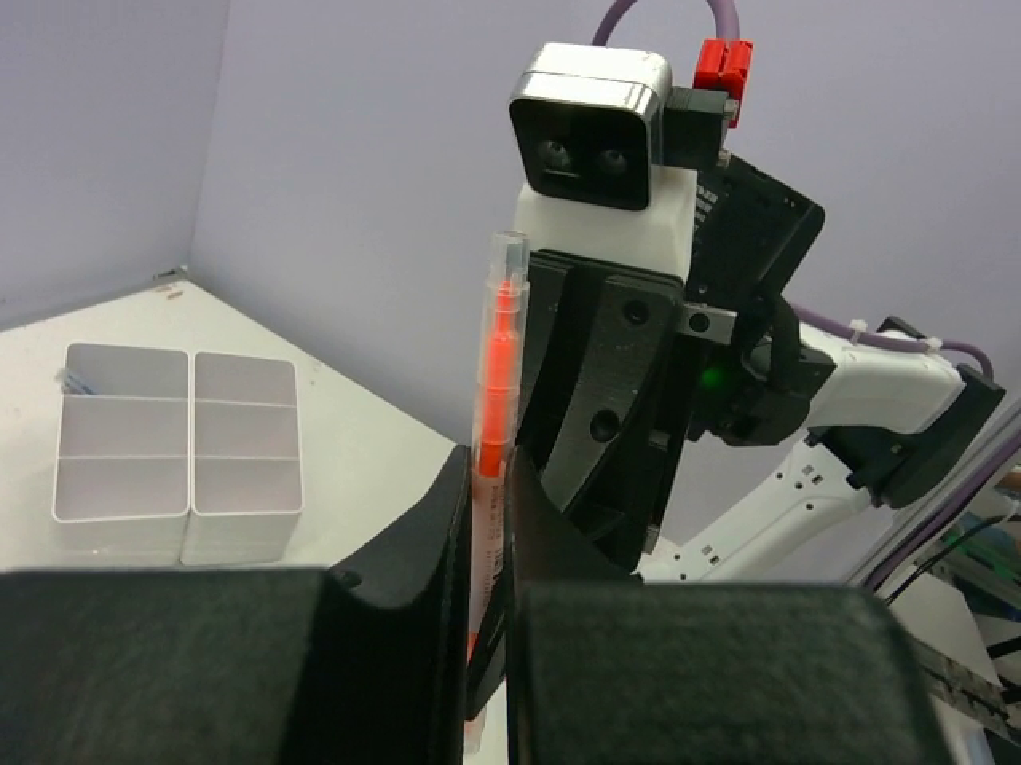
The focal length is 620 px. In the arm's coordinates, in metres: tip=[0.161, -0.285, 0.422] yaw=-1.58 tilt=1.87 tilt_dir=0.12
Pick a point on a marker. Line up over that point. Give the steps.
Marker: pixel (500, 383)
Going straight down, the gripper lands at: (486, 489)
Gap right in the picture ≈ -0.008 m, after correcting for the viewing angle (in raw pixels, the point is right of the landing spot)
Gap up in the picture ≈ -0.001 m
Picture right, in the arm's axes = (cos(yaw), sin(yaw)) = (cos(-1.58), sin(-1.58)) = (-0.009, -1.000)
Picture up, in the arm's axes = (-sin(yaw), cos(yaw)) = (1.000, -0.009)
Move = gap right · picture right + gap up · picture up = -0.008 · (-0.009, -1.000) + (-0.001) · (1.000, -0.009) = (-0.001, 0.008) m
Target = tip + move = (0.161, -0.285) + (-0.001, 0.008) = (0.160, -0.277) m
Length of the move = √((-0.001)² + 0.008²) = 0.008 m
Lined up before moving (within 0.02 m)? 0.008 < 0.02, so yes
